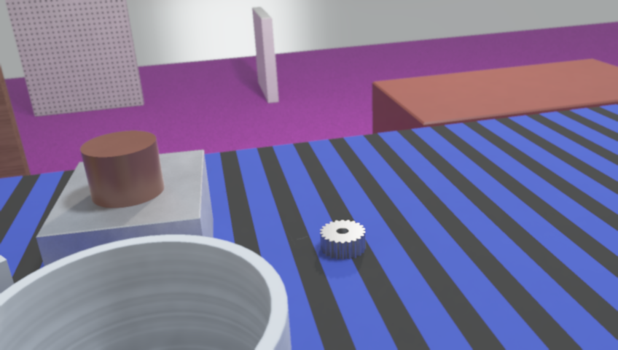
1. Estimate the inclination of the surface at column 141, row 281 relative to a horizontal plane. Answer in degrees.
90
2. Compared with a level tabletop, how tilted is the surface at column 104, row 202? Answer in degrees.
90
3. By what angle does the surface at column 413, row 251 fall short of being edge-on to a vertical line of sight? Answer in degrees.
90
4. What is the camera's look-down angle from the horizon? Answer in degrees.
24
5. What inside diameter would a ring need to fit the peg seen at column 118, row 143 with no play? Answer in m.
0.041
